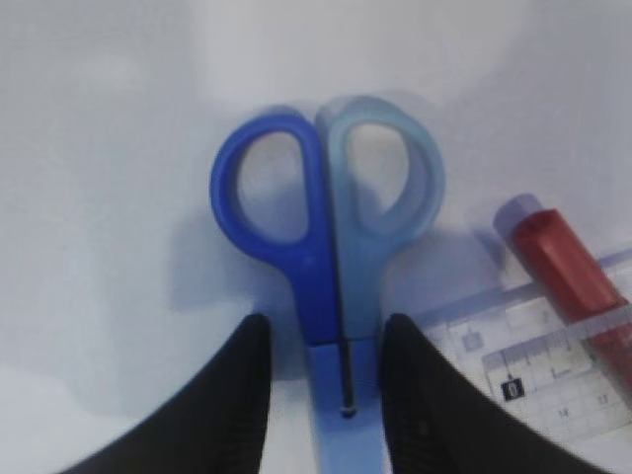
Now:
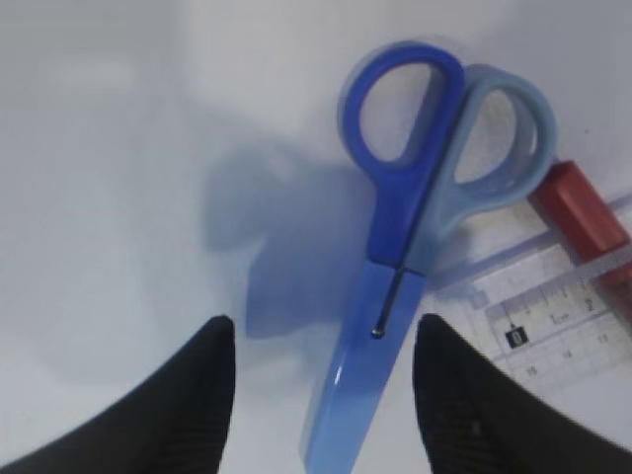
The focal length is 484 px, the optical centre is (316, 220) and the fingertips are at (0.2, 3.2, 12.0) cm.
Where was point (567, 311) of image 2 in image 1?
[568, 366]
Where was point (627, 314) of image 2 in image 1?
[630, 377]
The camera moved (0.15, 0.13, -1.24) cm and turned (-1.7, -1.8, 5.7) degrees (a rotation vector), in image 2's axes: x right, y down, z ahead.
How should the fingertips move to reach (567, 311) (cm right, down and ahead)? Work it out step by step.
Same point in image 1: (568, 366)
Lens distortion: small
Corrected for the turn = (568, 366) rotated by (1.7, 1.8, -5.7) degrees = (598, 326)
Shift in x = 598 - 567 = 31 px
Pixels from centre = 598 - 316 = 282 px
Depth = (focal length · move right - pixels from centre · move ahead) / shift = (484 · 0.15 - 282 · (-1.24)) / 31 = (72.6 - (-349.68)) / 31 = 422.28 / 31 = 13.6 cm
Right of the camera = (x - centre x) · depth / focal length = (567 - 316) · 13.6 / 484 = 7.1 cm
Down from the camera = (y - centre y) · depth / focal length = (311 - 220) · 13.6 / 484 = 2.6 cm
From the fingertips = (right, down, depth) - fingertips = (7.1, 2.6, 13.6) - (0.2, 3.2, 12.0) = (6.9, -0.6, 1.6) cm
Would closing now pinch that exact spot? no
